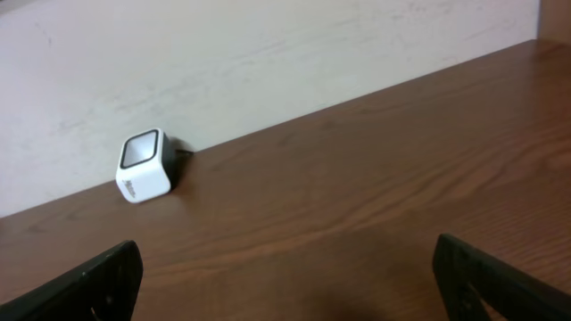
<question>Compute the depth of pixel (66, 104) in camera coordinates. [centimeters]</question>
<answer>54.6</answer>
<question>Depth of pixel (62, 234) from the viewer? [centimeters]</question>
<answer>50.5</answer>
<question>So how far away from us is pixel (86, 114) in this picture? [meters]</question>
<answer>0.558</answer>
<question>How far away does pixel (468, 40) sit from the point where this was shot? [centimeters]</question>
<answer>53.5</answer>
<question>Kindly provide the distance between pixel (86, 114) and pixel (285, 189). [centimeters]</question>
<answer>43.5</answer>
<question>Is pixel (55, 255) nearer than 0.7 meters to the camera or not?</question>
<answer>Yes.</answer>
